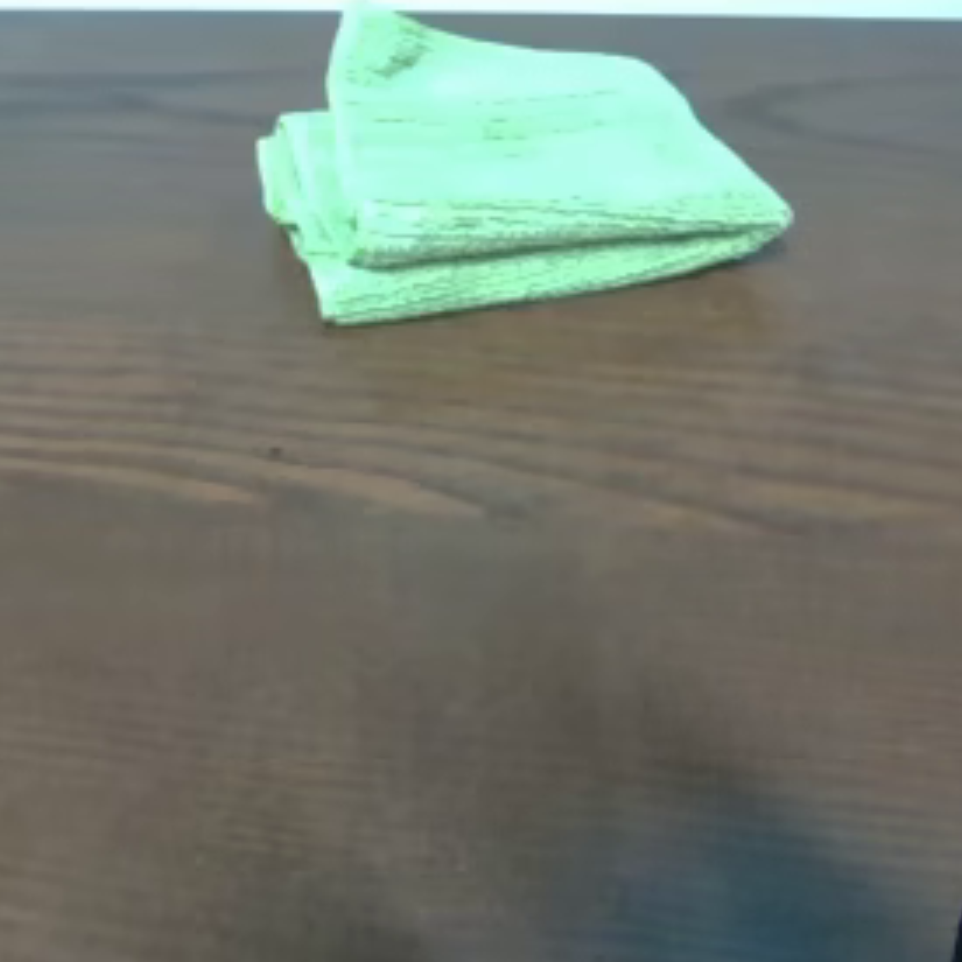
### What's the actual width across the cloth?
153 millimetres

